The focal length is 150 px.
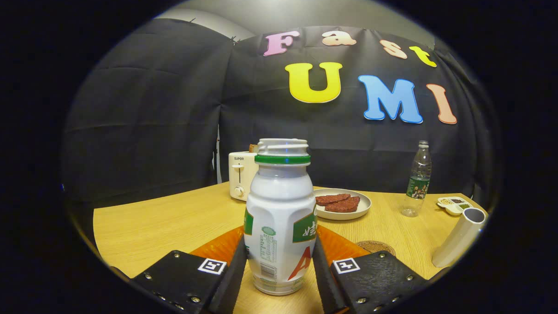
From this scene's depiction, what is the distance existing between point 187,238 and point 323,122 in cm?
74.9

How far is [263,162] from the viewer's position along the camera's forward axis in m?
0.096

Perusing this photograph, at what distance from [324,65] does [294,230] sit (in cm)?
94.6

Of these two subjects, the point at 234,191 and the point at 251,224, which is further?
the point at 234,191

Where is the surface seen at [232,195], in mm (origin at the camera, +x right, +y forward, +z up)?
(-143, 434, -132)

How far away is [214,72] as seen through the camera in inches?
31.66

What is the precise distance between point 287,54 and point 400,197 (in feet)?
3.550

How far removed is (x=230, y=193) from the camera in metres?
0.437

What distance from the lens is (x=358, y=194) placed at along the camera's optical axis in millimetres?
395

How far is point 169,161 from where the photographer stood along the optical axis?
0.640 metres

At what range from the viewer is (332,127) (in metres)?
0.708

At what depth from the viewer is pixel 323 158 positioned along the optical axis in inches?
28.60

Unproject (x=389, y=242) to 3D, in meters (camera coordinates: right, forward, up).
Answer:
(0.205, 0.177, -0.177)

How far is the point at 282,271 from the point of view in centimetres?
8.5

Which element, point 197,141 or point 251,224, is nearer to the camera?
point 251,224

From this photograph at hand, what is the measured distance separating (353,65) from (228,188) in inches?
38.84

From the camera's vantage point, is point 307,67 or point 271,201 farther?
point 307,67

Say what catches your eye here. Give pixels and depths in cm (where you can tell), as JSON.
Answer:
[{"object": "tall white cup", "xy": [460, 238]}, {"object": "small divided dish", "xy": [454, 204]}, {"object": "white juice bottle", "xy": [281, 219], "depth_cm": 8.6}, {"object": "wooden table", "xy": [158, 224]}, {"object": "plate", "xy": [364, 207]}, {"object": "round brown coaster", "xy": [376, 246], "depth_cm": 17.6}]
